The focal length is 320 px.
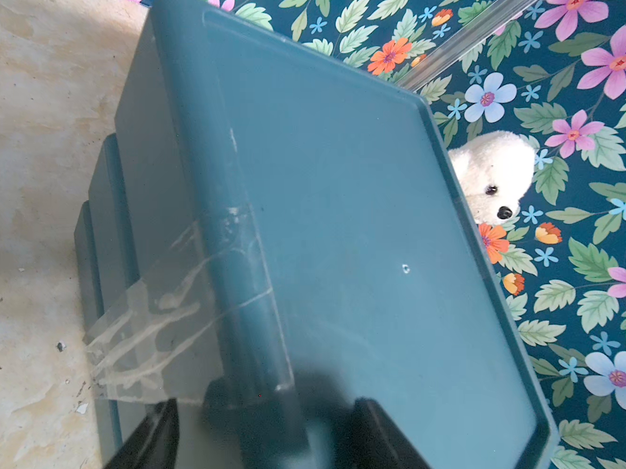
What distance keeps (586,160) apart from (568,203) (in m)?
0.071

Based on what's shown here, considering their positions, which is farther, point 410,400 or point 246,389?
point 410,400

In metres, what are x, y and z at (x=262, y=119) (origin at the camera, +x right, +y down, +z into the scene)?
(-0.020, -0.040, 0.117)

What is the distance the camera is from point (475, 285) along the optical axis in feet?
0.631

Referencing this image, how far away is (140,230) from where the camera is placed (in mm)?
119

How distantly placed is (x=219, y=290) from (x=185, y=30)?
0.278ft

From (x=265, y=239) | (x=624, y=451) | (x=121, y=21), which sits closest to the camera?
(x=265, y=239)

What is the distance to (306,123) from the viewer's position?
0.440ft

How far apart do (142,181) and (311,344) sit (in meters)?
0.085

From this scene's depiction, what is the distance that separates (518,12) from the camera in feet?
2.092

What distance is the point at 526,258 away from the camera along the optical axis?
0.664 meters

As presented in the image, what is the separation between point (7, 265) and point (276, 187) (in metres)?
0.236

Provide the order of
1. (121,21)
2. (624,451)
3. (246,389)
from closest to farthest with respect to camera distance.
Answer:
(246,389)
(121,21)
(624,451)

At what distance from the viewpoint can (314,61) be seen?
0.503 feet

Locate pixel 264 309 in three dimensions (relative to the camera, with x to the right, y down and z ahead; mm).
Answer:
(-13, 19, 83)

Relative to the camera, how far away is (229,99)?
11.0cm

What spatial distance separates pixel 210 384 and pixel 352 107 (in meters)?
0.137

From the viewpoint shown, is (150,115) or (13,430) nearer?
(150,115)

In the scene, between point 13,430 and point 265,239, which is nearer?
point 265,239

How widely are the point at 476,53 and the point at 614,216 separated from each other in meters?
0.372

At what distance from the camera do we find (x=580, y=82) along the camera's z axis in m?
0.597

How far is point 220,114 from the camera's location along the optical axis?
10.0 centimetres

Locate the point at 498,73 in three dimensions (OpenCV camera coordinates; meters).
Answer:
(0.354, -0.294, 0.673)
